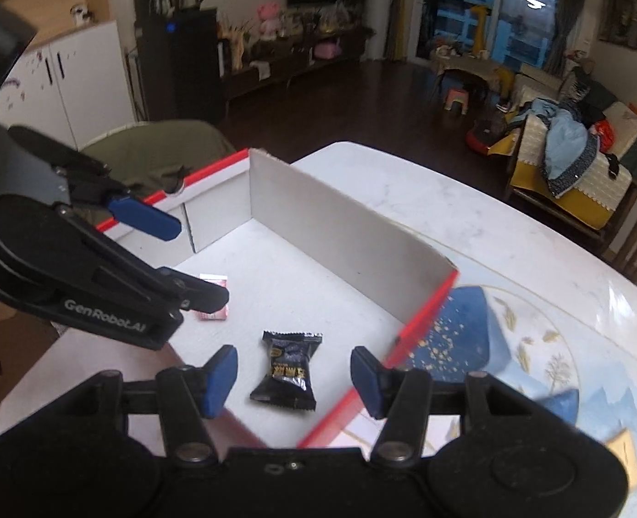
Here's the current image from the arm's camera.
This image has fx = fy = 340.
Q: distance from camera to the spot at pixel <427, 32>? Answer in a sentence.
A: The spot at pixel <427, 32> sits about 382 cm away.
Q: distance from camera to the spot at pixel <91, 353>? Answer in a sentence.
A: The spot at pixel <91, 353> sits about 30 cm away.
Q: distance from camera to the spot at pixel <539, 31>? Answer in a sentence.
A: The spot at pixel <539, 31> sits about 294 cm away.
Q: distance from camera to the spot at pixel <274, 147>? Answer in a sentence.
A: The spot at pixel <274, 147> sits about 210 cm away.
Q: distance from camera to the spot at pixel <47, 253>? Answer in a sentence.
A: The spot at pixel <47, 253> sits about 9 cm away.
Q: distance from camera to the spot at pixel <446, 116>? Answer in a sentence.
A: The spot at pixel <446, 116> sits about 277 cm away.
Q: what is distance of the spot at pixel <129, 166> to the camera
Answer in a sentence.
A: It's about 58 cm away.
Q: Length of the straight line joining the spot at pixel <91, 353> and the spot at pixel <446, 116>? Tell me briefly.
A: ~317 cm
